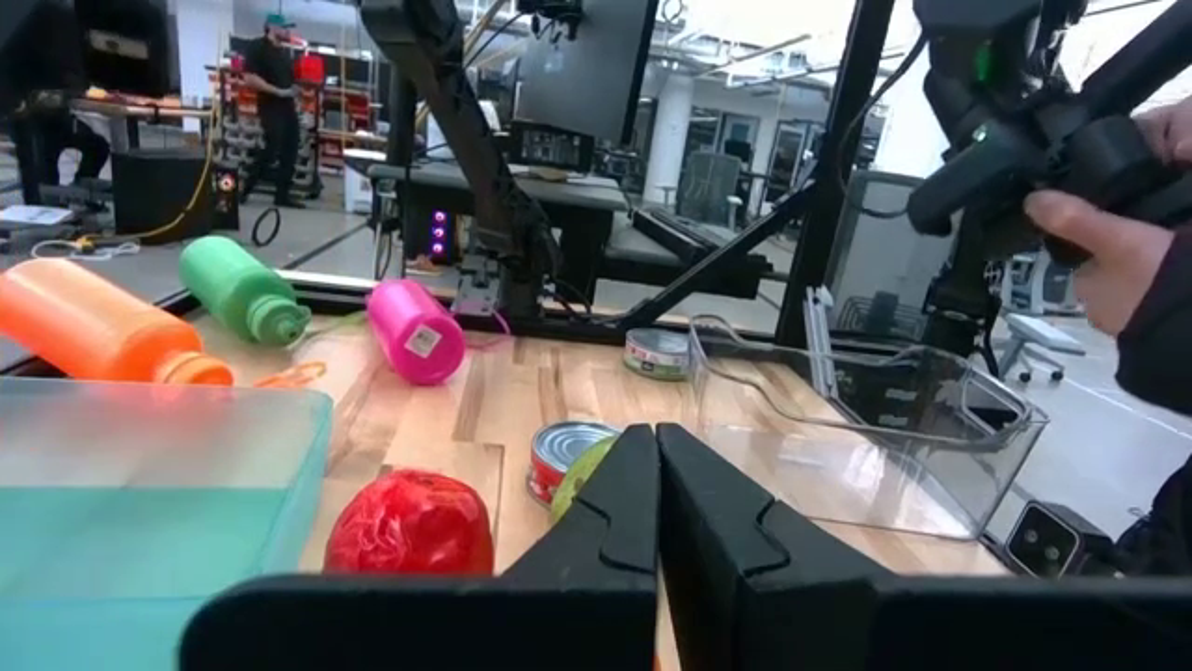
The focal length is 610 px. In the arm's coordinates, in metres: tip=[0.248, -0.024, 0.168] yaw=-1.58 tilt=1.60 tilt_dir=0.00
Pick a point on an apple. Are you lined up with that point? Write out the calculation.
Apple: at (412, 528)
Spot straight below the gripper: below the picture
Gap right in the picture ≈ -0.080 m
Gap up in the picture ≈ 0.137 m
Picture right, in the arm's axes = (cos(yaw), sin(yaw)) = (cos(-1.58), sin(-1.58)) = (-0.009, -1.000)
Picture up, in the arm's axes = (-sin(yaw), cos(yaw)) = (1.000, -0.009)
Move = gap right × picture right + gap up × picture up = -0.080 × (-0.009, -1.000) + 0.137 × (1.000, -0.009) = (0.138, 0.079) m
Goal = tip + move = (0.248, -0.024) + (0.138, 0.079) = (0.386, 0.055) m
Length of the move = √(0.138² + 0.079²) = 0.159 m
Lined up (within 0.02 m)? 0.159 ≥ 0.02, so no
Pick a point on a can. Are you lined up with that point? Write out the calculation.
Can: at (565, 438)
Spot straight below the gripper: below the picture
Gap right in the picture ≈ -0.016 m
Gap up in the picture ≈ 0.305 m
Picture right, in the arm's axes = (cos(yaw), sin(yaw)) = (cos(-1.58), sin(-1.58)) = (-0.009, -1.000)
Picture up, in the arm's axes = (-sin(yaw), cos(yaw)) = (1.000, -0.009)
Move = gap right × picture right + gap up × picture up = -0.016 × (-0.009, -1.000) + 0.305 × (1.000, -0.009) = (0.305, 0.013) m
Goal = tip + move = (0.248, -0.024) + (0.305, 0.013) = (0.553, -0.011) m
Length of the move = √(0.305² + 0.013²) = 0.305 m
Lined up (within 0.02 m)? 0.305 ≥ 0.02, so no
